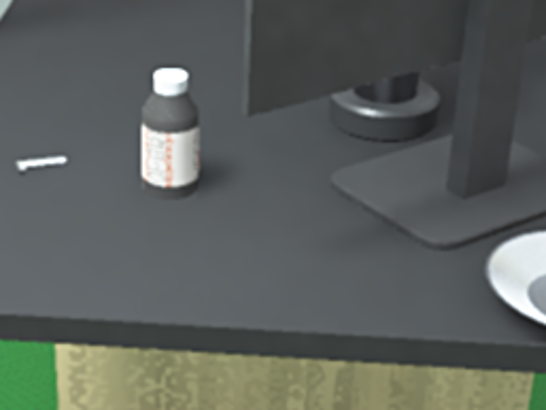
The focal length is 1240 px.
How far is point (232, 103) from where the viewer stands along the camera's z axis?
1.405m

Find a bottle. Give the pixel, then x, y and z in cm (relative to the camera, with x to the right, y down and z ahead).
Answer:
(171, 139), at (-9.6, -6.2, 116.5)

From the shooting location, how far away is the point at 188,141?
1174 millimetres

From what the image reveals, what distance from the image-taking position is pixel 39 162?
1243 millimetres

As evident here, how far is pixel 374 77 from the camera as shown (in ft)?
3.598

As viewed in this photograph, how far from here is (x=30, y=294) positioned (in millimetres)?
1037

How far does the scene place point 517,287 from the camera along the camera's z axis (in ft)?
3.502

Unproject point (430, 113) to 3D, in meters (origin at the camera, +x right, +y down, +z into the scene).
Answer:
(0.166, -0.097, 1.334)

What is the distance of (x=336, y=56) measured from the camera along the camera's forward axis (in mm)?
1058

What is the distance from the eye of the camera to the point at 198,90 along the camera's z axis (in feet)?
4.705
